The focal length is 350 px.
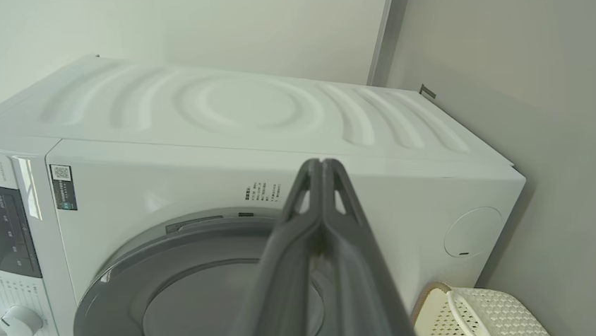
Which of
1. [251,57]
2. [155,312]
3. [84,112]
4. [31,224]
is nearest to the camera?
[31,224]

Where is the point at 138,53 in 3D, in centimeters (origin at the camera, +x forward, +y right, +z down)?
(95.5, -43.8, -31.4)

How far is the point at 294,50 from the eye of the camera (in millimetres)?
1020

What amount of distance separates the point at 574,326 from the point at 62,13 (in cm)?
123.9

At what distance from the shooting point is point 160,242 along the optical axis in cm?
45.4

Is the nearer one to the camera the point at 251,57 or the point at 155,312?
the point at 155,312

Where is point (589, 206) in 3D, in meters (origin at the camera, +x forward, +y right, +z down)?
(0.465, 0.409, 0.055)

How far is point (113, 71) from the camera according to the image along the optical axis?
2.312ft

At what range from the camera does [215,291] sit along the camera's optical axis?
0.583 m

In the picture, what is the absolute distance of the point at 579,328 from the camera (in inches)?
18.13

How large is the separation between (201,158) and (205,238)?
0.344 feet

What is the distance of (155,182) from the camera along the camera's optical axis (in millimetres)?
441

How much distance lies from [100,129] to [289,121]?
11.57 inches

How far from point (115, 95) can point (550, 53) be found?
2.374 feet

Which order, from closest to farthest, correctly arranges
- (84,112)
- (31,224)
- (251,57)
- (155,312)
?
(31,224)
(84,112)
(155,312)
(251,57)

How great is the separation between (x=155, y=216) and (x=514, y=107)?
62.5 centimetres

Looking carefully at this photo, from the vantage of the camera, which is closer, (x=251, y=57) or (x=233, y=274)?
(x=233, y=274)

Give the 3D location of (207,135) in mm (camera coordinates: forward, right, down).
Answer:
(509, -133, -48)

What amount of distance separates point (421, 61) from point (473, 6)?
8.25 inches

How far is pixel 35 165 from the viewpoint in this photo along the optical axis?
0.402 m

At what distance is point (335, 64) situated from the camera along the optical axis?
1057mm

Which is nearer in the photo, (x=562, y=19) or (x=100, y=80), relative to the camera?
(x=562, y=19)

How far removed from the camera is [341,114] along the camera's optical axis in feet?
2.314
